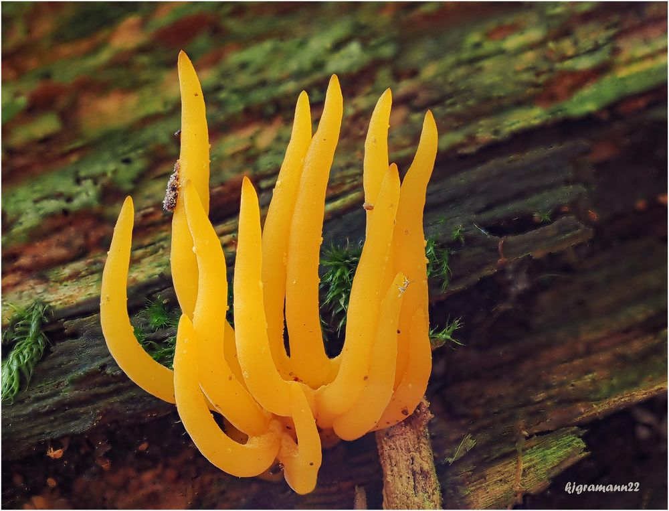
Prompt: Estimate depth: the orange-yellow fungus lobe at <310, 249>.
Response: The depth is 0.069 m.

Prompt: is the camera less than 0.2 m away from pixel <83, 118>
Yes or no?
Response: Yes.

